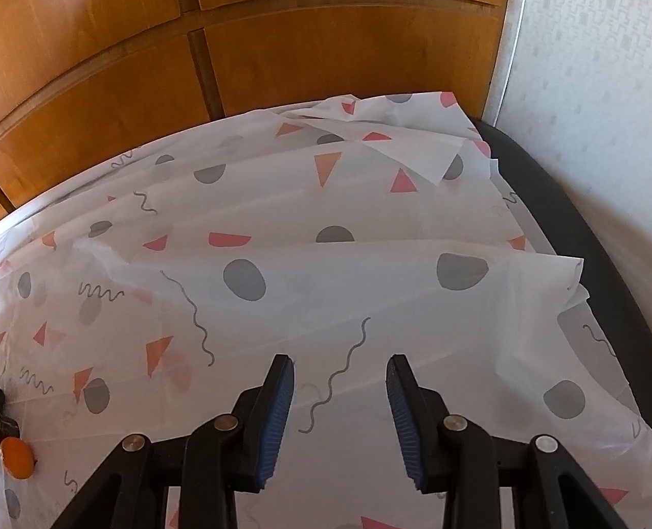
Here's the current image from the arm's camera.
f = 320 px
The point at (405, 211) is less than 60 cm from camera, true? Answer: yes
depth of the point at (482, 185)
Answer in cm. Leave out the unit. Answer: 27.2
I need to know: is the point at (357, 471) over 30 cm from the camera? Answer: no
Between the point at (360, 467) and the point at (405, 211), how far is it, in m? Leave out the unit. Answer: 0.196
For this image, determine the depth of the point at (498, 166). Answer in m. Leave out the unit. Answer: 0.300
